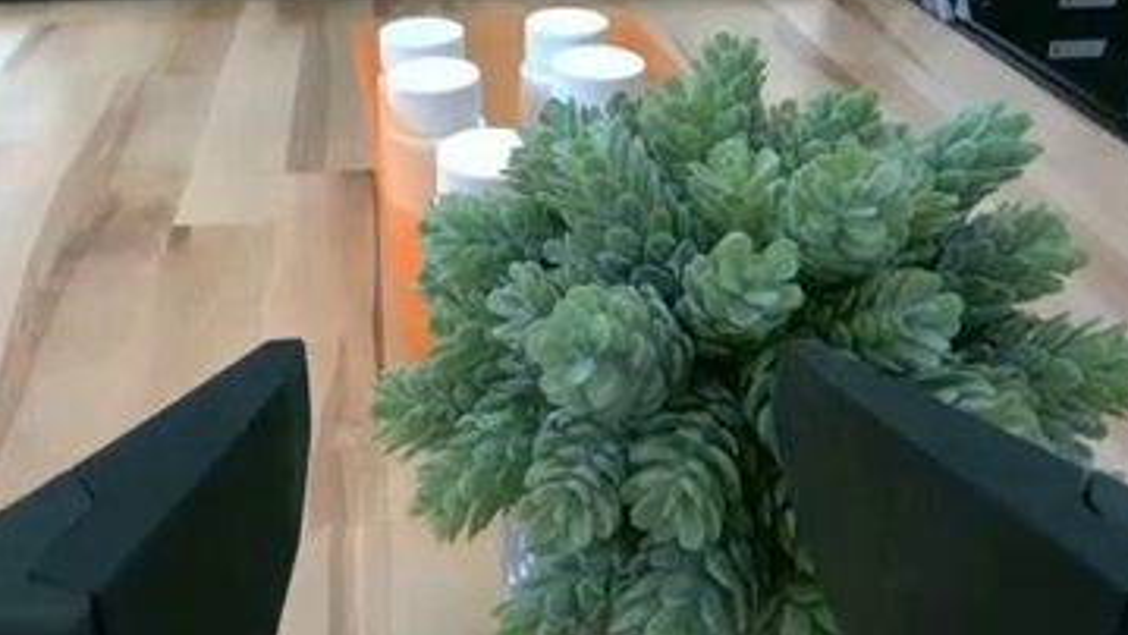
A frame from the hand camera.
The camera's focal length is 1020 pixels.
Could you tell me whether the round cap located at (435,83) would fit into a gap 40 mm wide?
Yes
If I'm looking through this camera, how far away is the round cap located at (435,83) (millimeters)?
302
